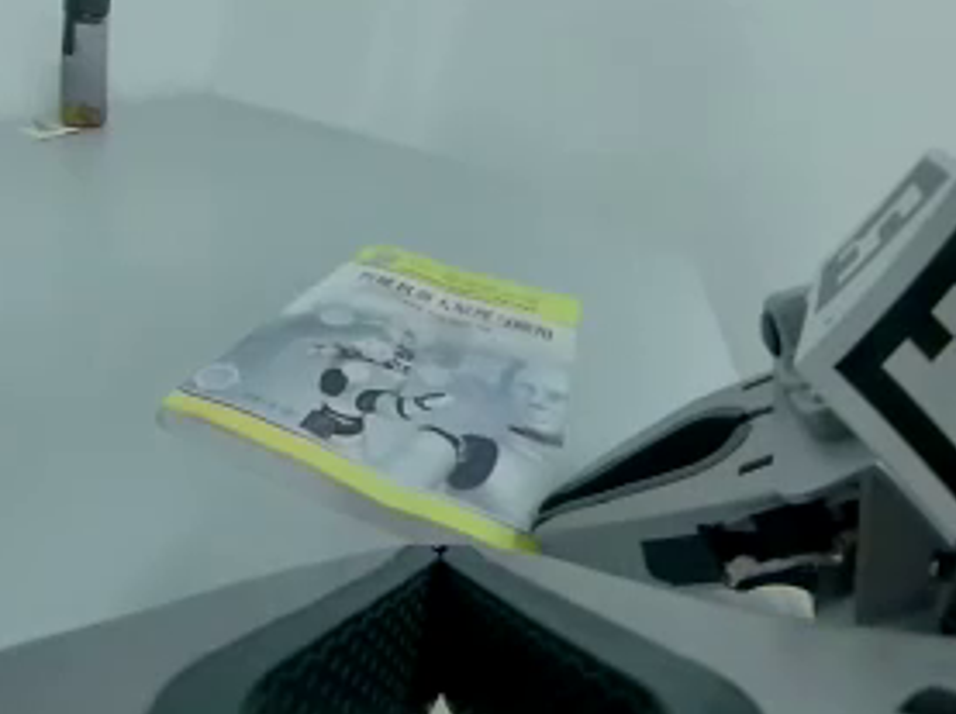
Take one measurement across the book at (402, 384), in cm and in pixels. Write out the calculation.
Actual span: about 19.7 cm
Endpoints: (240, 340), (563, 429)
Apparent span = sqrt((563 - 240)^2 + (429 - 340)^2) = 335 px
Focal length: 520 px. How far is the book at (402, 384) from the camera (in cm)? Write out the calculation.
Depth = focal length * actual span / apparent span = 520 * 19.7 / 335 = 30.6 cm
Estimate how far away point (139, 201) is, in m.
0.46
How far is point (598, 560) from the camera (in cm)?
16.8
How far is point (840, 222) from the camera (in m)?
0.80
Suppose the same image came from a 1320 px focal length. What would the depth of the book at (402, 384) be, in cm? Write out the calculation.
Depth = focal length * actual span / apparent span = 1320 * 19.7 / 335 = 77.6 cm
